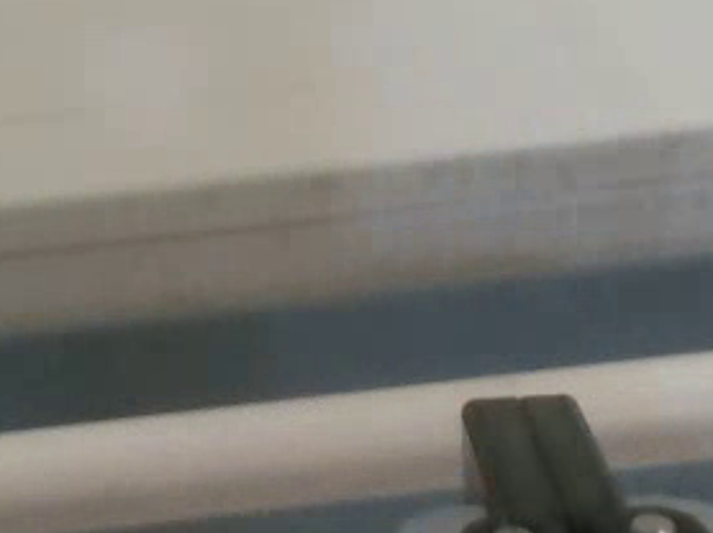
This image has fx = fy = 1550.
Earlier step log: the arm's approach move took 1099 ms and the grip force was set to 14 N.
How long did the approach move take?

1099 ms

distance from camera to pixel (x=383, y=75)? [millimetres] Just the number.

314

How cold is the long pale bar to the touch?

I can't tell its temperature from a photo.

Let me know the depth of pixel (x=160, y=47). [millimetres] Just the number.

317

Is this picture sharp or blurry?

It is blurry, with soft edges and little fine detail.

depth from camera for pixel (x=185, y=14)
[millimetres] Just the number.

321

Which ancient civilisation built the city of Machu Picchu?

The Inca built Machu Picchu in the 15th century.

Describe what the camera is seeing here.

A pale, plain surface fills the top, with a grey edge and a dark blue band beneath it. A long, light-coloured bar runs across the lower part at a slight slant. A dark two-part gripper tip reaches up from the bottom right.

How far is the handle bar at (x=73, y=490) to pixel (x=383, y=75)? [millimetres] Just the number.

103

